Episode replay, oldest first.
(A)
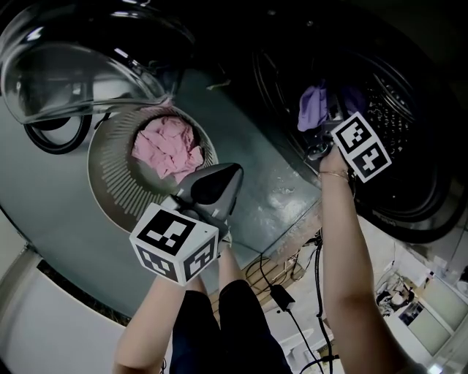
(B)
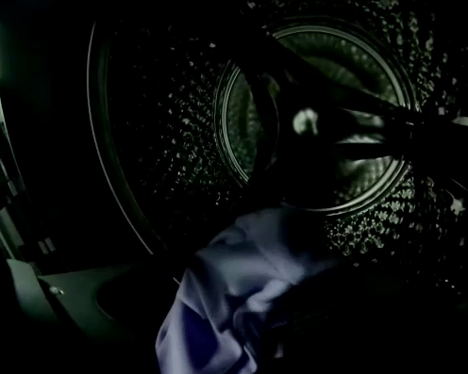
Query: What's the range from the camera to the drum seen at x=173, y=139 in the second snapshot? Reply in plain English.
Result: I'd estimate 29.8 centimeters.
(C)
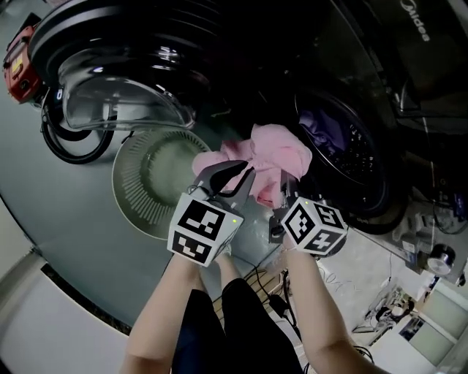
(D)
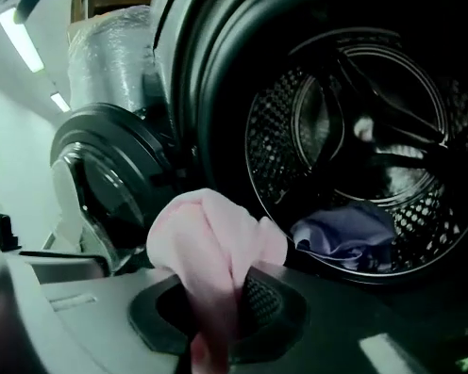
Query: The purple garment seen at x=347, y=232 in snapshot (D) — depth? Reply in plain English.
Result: Roughly 22.1 centimeters from the viewpoint.
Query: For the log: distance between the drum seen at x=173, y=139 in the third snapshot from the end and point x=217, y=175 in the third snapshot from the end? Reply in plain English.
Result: Approximately 16.8 centimeters.
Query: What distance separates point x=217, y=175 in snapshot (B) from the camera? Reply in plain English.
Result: Roughly 42.1 centimeters.
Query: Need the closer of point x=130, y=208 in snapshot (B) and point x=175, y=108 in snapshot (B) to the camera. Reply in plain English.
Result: Closer: point x=130, y=208 in snapshot (B)
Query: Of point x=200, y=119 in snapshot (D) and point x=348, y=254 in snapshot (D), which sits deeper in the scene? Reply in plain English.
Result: The more distant is point x=348, y=254 in snapshot (D).
